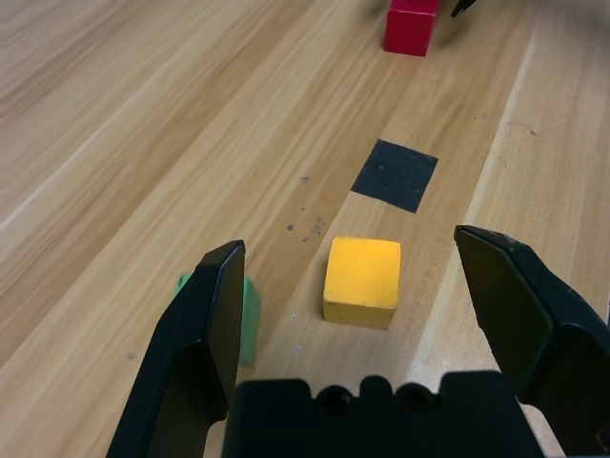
direction to move the yellow block at (363, 271) to reach the green block at (251, 312), left or right: left
The horizontal direction the red block at (412, 18) must move in the image to reach the green block at (251, 312) is left.
Pushing the red block at (412, 18) to the yellow block at (363, 271) moves it, in depth from the camera, closer
The way the red block at (412, 18) must go, vertically in the frame, to land at the yellow block at (363, 271) is down.
Toward the red block at (412, 18), the green block at (251, 312) must move in the image in this vertical direction: up.
